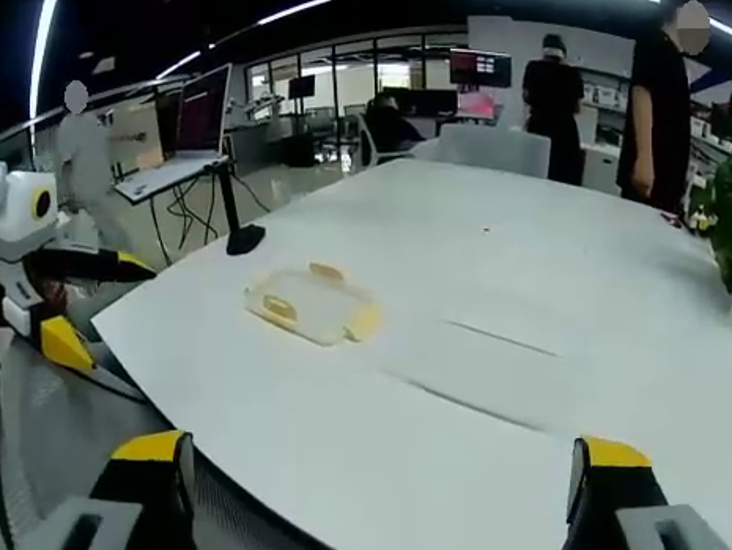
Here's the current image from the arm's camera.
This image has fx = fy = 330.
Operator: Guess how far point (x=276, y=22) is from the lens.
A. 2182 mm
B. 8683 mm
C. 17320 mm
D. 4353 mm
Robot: D
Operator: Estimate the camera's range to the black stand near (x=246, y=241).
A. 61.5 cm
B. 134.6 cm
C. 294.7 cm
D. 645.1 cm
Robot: A
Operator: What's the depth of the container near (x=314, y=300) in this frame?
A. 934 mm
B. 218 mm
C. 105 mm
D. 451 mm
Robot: D
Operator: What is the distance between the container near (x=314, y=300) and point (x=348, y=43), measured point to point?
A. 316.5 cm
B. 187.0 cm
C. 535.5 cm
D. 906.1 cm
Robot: C
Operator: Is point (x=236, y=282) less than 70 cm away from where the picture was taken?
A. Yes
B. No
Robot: A
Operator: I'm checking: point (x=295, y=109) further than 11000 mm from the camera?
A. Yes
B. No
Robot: B
